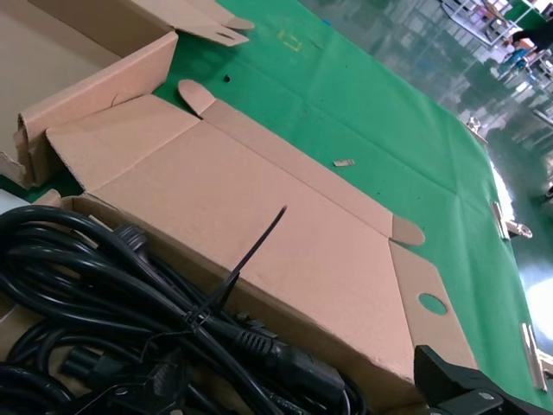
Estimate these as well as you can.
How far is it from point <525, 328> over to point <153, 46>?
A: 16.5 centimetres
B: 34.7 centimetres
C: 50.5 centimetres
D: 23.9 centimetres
C

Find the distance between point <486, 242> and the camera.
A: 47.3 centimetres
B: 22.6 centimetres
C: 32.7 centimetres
A

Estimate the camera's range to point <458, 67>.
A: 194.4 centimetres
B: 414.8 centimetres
B

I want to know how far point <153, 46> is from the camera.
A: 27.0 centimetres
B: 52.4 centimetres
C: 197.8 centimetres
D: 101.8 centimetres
A

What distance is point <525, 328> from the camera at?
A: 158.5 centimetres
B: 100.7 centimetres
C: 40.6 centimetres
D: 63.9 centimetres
C

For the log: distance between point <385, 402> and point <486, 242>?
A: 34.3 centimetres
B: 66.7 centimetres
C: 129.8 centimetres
A

